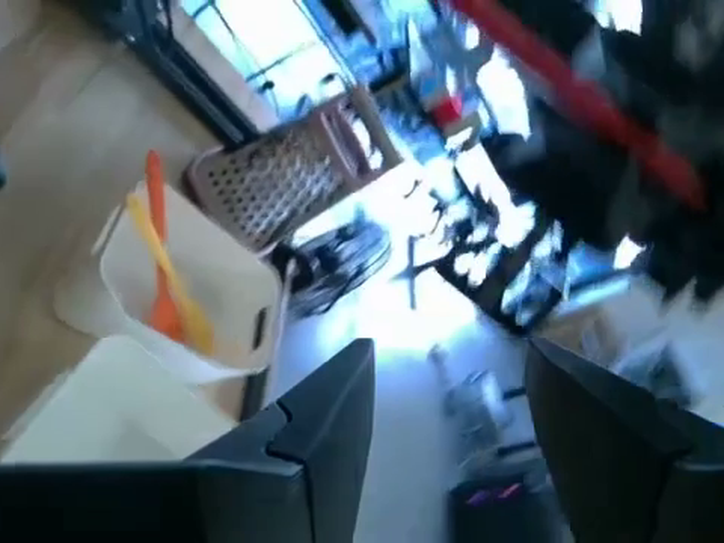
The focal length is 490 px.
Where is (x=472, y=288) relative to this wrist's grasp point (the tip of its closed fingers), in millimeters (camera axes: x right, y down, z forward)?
(32, -10, 123)

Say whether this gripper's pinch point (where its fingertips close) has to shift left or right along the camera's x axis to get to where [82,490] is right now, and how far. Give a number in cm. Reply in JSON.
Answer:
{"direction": "left", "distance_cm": 4.1}

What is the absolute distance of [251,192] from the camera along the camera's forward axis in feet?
2.08

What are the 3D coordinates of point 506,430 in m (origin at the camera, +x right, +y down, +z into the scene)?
(1.137, 1.252, 3.738)

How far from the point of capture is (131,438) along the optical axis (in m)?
0.46

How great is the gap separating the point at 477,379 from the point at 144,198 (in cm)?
361.6

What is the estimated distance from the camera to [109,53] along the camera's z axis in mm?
609

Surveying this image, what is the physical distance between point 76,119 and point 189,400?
32.3cm

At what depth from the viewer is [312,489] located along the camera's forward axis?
5.9cm

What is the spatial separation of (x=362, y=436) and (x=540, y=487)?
304.4 centimetres

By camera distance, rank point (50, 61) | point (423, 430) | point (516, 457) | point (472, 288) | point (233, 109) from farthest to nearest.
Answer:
point (516, 457), point (423, 430), point (233, 109), point (50, 61), point (472, 288)

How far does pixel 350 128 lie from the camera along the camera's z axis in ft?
1.97

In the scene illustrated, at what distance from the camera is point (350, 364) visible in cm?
8.9

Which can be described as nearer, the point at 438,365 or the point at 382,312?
the point at 382,312

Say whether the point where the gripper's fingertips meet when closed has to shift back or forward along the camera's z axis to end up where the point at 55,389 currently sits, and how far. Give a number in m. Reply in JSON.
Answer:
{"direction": "forward", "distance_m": 0.245}

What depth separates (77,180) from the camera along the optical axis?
1.679ft

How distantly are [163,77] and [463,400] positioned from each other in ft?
11.02

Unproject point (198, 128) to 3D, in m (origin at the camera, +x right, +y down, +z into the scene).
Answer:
(-0.227, -0.200, 0.707)

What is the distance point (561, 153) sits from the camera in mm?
172

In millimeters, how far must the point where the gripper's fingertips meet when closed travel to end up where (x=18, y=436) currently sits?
327

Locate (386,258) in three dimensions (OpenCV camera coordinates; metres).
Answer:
(0.132, -0.064, 2.452)

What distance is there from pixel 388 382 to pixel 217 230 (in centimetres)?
242.4

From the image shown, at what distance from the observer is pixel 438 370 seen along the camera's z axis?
354.0 cm

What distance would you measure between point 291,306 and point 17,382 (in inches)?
76.57

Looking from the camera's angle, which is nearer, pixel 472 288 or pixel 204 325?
pixel 472 288

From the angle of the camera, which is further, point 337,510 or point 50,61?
point 50,61

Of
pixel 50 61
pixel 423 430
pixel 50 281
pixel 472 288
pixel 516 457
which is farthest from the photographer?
pixel 516 457
